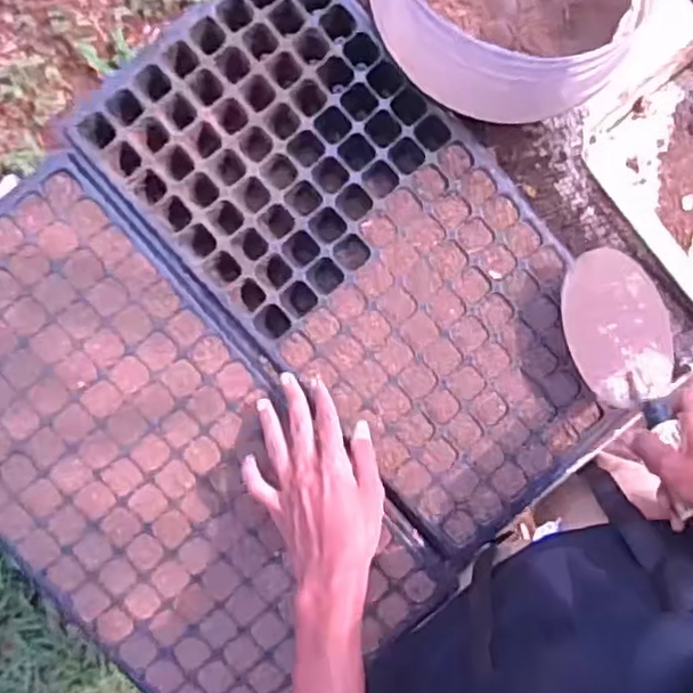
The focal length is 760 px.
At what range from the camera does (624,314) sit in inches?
25.08

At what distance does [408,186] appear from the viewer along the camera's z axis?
0.692 metres

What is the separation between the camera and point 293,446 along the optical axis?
2.115ft

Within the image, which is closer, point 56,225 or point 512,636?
point 512,636

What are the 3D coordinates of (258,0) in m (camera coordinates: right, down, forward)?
(-0.076, -0.312, 0.705)

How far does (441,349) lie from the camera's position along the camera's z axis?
69.2cm

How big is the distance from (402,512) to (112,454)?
26.2 cm

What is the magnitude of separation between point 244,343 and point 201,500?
0.479 ft

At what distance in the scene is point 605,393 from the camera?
2.090ft

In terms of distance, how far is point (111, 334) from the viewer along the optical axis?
0.702 meters

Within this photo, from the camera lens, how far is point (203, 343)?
70.2cm

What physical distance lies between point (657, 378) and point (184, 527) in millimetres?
439

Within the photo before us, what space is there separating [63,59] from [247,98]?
32.48 inches

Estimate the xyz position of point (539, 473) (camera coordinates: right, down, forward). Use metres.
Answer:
(0.183, 0.120, 0.696)

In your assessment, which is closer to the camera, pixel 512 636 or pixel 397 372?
pixel 512 636

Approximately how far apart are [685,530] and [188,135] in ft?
1.752

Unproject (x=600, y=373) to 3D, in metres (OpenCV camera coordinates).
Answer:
(0.222, 0.024, 0.638)

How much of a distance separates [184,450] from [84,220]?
0.219 m

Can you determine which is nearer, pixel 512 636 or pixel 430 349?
pixel 512 636

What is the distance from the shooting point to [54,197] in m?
0.702

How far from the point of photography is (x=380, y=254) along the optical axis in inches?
27.24
